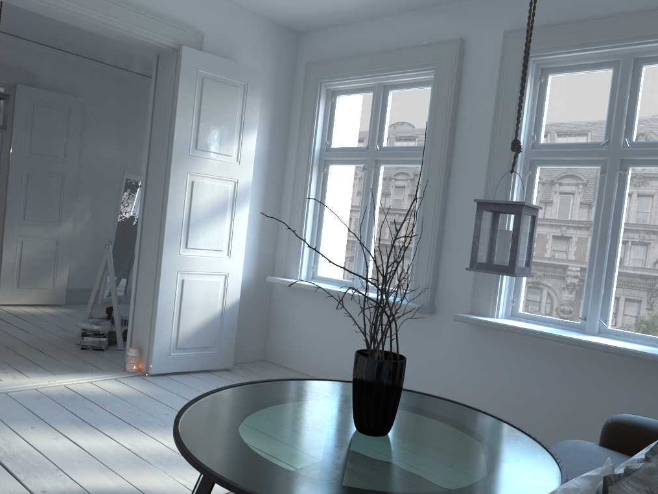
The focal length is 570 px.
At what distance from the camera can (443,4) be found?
13.1 feet

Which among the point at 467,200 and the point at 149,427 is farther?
the point at 467,200

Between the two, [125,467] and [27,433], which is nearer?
[125,467]

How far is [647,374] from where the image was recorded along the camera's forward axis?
303 cm

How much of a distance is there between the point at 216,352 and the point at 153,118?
71.4 inches

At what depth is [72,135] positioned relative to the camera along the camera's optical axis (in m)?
6.41

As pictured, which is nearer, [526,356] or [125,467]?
[125,467]

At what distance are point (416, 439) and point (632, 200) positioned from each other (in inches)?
81.7

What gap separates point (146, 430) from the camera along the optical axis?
10.1 ft

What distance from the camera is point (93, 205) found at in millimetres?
6823

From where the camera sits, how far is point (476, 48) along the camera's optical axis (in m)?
3.80

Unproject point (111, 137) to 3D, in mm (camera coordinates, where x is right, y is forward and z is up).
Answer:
(-2611, 6908, 1308)

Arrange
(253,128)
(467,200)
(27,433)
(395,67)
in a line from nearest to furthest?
(27,433) < (467,200) < (395,67) < (253,128)

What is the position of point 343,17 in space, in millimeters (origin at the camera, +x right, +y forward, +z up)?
(114, 4432, 1759)

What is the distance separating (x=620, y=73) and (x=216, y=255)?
9.52ft

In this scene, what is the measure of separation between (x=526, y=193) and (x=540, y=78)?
0.71 metres

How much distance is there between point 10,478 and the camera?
2390 mm

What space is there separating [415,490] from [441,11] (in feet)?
11.1

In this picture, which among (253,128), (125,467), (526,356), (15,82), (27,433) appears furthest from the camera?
(15,82)

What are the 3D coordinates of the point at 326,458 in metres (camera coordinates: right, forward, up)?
(-0.01, 1.70, -0.63)

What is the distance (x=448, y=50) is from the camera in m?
3.86

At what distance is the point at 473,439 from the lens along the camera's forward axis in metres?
2.01

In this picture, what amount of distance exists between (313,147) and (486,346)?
209cm
